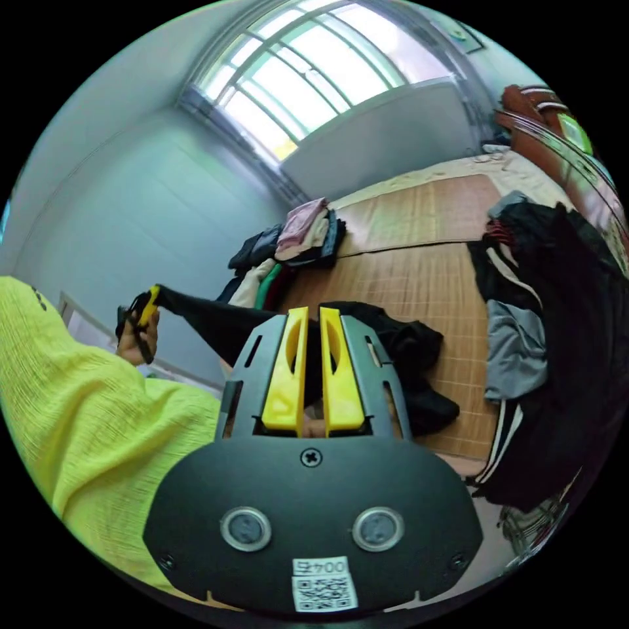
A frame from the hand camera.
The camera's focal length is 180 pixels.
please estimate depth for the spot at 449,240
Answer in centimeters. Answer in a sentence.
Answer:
Looking through the camera, the spot at 449,240 is about 50.2 cm away.
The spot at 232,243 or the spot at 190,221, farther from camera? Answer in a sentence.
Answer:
Of the spot at 232,243 and the spot at 190,221, the more distant from the viewpoint is the spot at 232,243.
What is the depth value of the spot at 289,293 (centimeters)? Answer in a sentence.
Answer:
The camera sees the spot at 289,293 at a depth of 94.1 cm.
